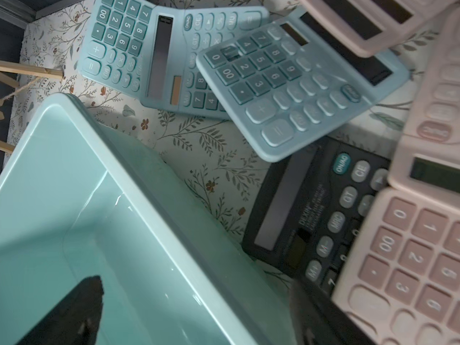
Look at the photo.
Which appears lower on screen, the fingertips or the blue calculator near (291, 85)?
The fingertips are lower in the photo.
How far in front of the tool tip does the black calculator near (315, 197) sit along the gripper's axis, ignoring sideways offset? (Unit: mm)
Roughly 113mm ahead of the tips.
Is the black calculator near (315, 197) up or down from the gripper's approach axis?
It's down.
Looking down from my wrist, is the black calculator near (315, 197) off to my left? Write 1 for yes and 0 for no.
0
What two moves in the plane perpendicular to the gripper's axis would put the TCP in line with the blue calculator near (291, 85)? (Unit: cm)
Move 7.7cm to the right and 4.4cm up.
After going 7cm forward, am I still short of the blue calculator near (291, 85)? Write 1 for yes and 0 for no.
1
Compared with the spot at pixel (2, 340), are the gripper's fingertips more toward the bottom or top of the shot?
The gripper's fingertips are closer to the top edge than the spot at pixel (2, 340).
